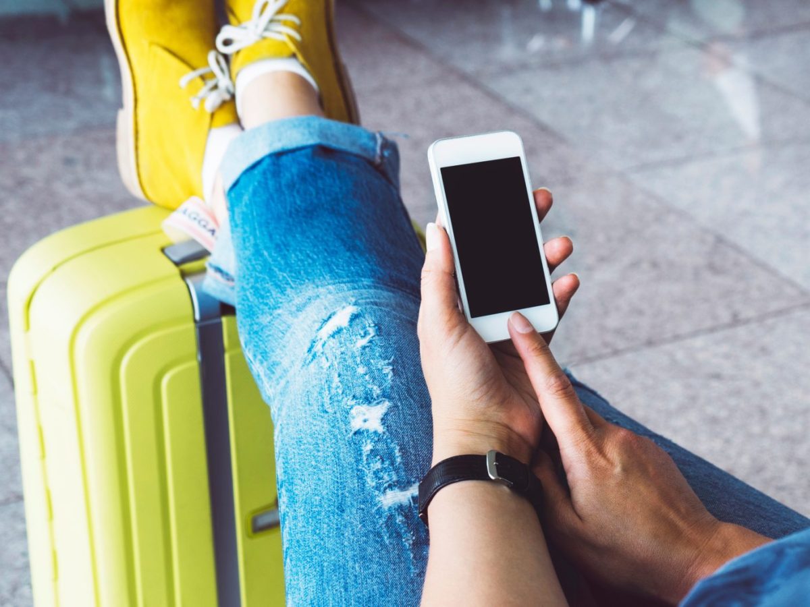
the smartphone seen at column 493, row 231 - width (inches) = 2.2
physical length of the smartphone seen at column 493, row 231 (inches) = 5.0
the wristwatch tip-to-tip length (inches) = 2.5
